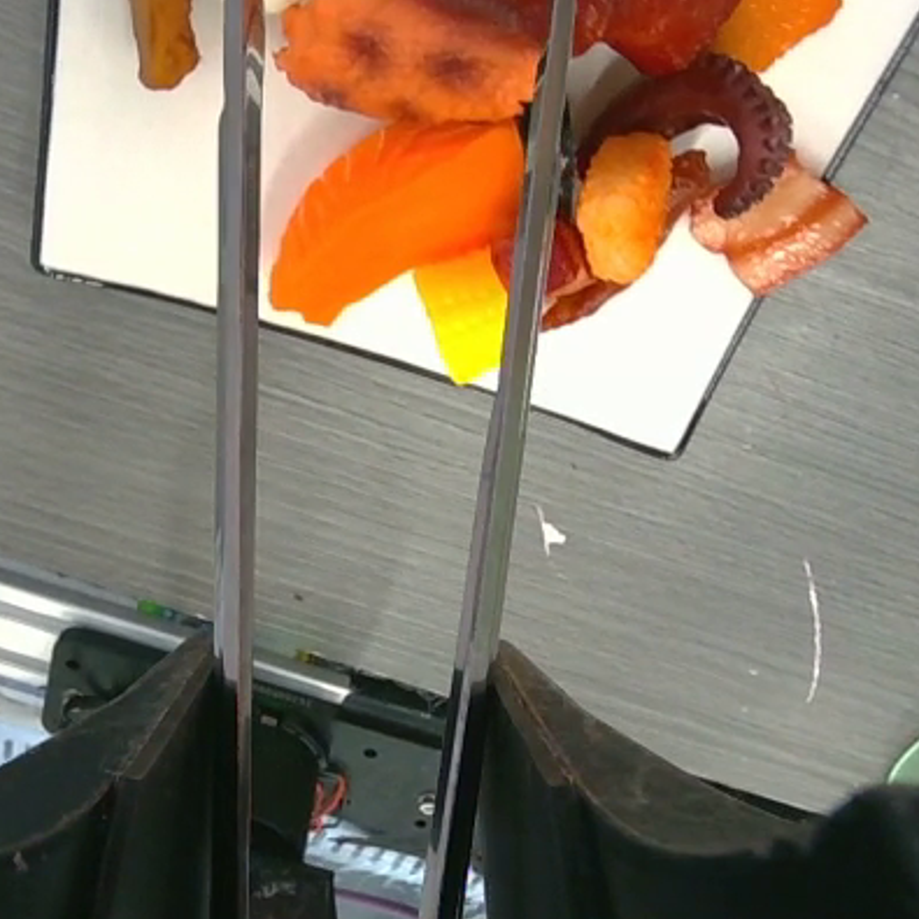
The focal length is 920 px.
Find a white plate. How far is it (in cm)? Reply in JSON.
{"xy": [131, 150], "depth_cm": 25.4}
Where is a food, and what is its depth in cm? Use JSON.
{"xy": [415, 196], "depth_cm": 24.0}
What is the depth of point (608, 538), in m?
0.347
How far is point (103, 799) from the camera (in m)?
0.078
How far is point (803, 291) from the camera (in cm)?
28.2
